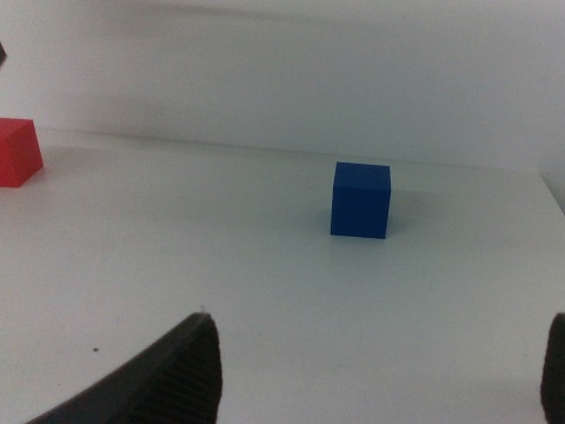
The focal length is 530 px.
how far is the blue cube away from the gripper tips
a) 7 centimetres
b) 12 centimetres
c) 36 centimetres
d) 21 centimetres
Answer:
c) 36 centimetres
